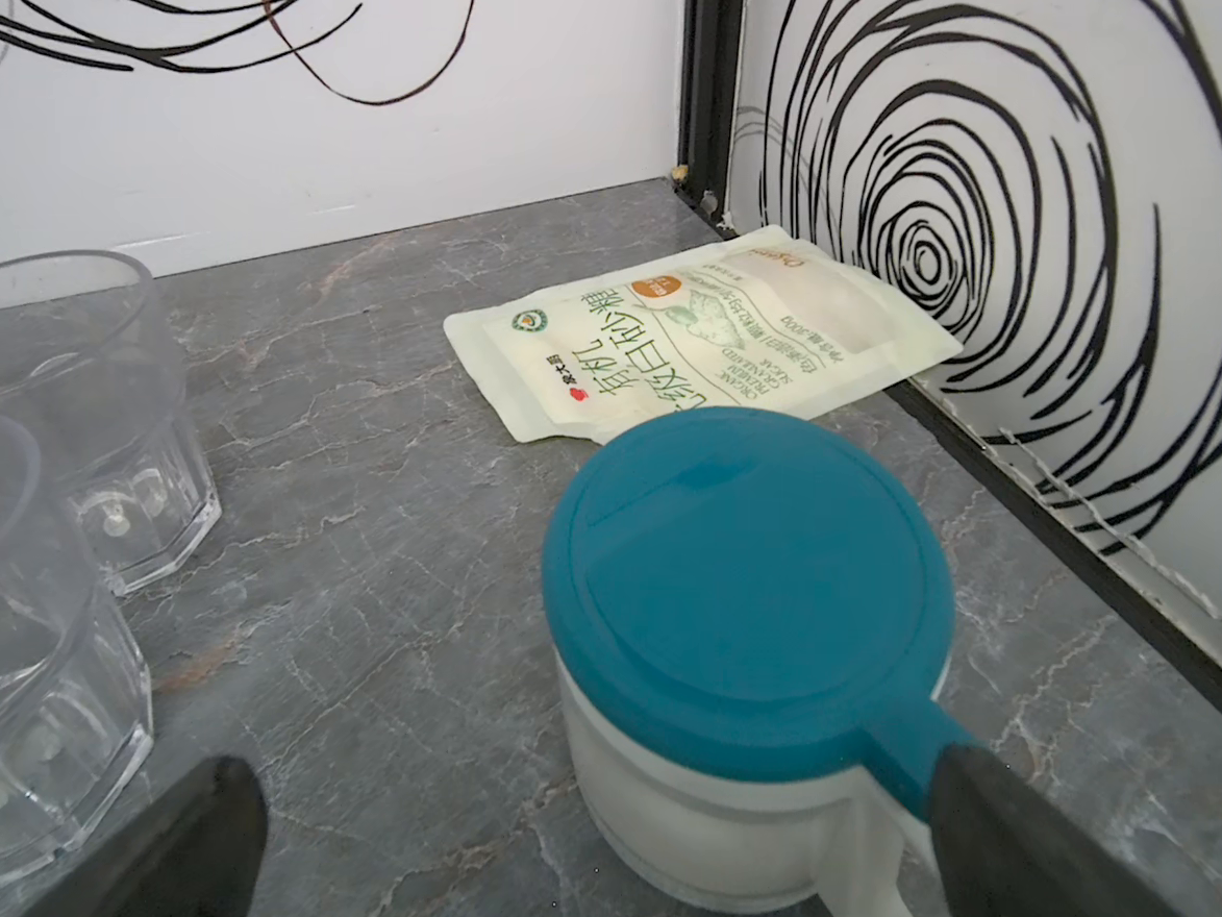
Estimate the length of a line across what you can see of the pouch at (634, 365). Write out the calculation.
True size ~ 20.7 cm
Edges: (490, 406), (900, 292)
Apparent size = sqrt((900 - 490)**2 + (406 - 292)**2) = 426 px
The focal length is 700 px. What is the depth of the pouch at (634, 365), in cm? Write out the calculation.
Depth = focal length * true size / apparent size = 700 * 20.7 / 426 = 34.0 cm
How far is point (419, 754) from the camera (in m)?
0.201
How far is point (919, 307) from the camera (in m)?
0.341
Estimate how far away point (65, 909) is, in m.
0.066
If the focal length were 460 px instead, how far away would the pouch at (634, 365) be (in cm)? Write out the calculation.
Depth = focal length * true size / apparent size = 460 * 20.7 / 426 = 22.4 cm
